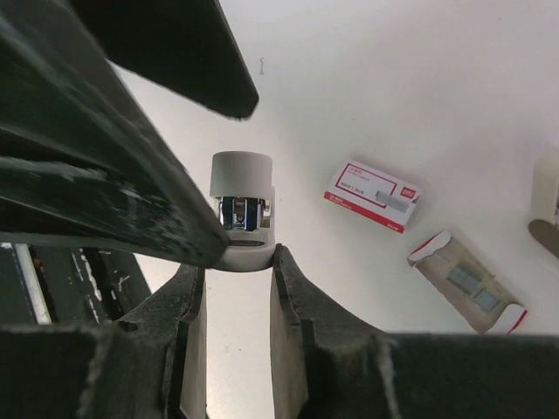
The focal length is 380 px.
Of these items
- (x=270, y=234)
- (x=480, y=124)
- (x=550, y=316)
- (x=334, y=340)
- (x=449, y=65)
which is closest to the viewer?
(x=334, y=340)

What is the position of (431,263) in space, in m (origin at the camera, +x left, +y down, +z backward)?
(-0.113, 0.041, -0.293)

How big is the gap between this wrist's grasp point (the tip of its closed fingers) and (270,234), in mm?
17

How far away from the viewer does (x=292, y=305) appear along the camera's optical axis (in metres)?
0.089

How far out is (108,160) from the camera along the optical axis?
74 millimetres

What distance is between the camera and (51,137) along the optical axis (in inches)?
2.76

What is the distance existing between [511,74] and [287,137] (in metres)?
0.206

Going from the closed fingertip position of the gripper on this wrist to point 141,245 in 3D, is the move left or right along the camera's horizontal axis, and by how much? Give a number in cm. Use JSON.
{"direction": "left", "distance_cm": 2.0}

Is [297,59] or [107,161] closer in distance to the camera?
[107,161]

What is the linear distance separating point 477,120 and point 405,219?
12.1 cm

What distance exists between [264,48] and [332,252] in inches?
8.99

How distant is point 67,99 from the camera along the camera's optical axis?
6.4 cm

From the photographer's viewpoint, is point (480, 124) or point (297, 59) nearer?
point (480, 124)

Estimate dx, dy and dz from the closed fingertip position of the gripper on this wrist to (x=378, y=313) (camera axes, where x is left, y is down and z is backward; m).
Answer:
(-0.088, 0.061, -0.138)

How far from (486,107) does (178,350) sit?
0.359m

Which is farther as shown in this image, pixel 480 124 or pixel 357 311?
pixel 480 124

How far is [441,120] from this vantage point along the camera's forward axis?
1.118ft

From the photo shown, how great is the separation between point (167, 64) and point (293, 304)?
0.335 feet

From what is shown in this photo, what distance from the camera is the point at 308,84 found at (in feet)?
1.212

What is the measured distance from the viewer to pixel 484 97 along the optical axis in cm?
34.5

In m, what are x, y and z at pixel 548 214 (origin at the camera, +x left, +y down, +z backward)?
(-0.185, 0.003, -0.273)

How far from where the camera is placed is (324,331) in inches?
2.84

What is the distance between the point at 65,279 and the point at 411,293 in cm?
29.1

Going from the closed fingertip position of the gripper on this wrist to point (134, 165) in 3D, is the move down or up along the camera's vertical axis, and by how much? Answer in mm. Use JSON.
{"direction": "up", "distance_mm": 26}

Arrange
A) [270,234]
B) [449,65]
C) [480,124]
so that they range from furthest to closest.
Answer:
[449,65] > [480,124] > [270,234]

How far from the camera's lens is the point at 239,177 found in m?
0.132

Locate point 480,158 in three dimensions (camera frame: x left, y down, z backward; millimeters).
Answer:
(-165, -42, -324)
